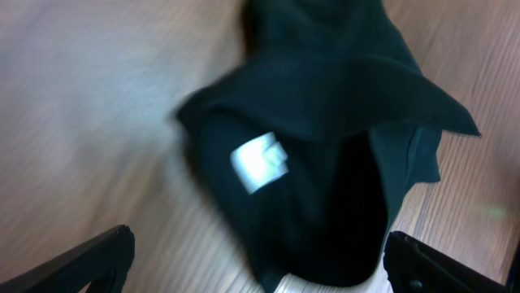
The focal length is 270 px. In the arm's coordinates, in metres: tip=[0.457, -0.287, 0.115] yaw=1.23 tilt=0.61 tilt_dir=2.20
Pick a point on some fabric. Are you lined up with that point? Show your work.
Fabric: at (329, 88)
Going straight down, the gripper lands at: (203, 194)
Gap right in the image ≈ 0.063 m
Gap up in the image ≈ 0.073 m
Image right, in the arm's axes = (cos(yaw), sin(yaw)) = (cos(1.23), sin(1.23)) = (0.334, 0.942)
Image up, in the arm's axes = (-sin(yaw), cos(yaw)) = (-0.942, 0.334)
Move = gap right * image right + gap up * image up = 0.063 * (0.334, 0.942) + 0.073 * (-0.942, 0.334) = (-0.048, 0.084) m
New position = tip + move = (0.457, -0.287) + (-0.048, 0.084) = (0.409, -0.203) m
Length of the move = sqrt((-0.048)^2 + 0.084^2) = 0.097 m
Lined up (within 0.02 m)? 0.097 >= 0.02, so no
